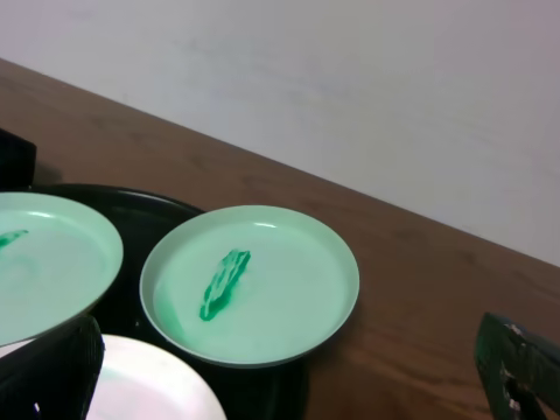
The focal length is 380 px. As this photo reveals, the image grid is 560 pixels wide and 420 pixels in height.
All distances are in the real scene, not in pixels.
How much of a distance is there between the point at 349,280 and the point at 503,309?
223 mm

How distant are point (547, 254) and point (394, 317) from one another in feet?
1.093

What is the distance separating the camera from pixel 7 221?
351 mm

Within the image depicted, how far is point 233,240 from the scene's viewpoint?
376mm

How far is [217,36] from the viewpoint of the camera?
595 mm

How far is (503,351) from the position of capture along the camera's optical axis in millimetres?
83

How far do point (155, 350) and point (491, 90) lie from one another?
50.3 cm

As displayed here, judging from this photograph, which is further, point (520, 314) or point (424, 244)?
point (424, 244)

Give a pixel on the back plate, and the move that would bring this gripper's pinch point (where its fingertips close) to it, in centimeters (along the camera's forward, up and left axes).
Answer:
(250, 284), offset (24.1, -3.1, 2.6)

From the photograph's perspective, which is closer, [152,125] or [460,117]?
[460,117]

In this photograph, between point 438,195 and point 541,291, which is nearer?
point 541,291

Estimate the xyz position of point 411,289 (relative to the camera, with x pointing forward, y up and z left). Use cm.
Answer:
(42.2, -8.9, -14.7)

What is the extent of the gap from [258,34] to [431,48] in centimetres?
25.0

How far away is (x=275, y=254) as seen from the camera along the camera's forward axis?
0.366 metres

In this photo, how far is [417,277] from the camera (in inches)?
17.61

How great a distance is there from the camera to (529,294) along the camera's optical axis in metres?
0.469

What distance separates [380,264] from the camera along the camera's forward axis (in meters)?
0.452

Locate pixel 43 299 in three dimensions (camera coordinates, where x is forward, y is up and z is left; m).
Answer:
(0.293, -0.069, 0.184)
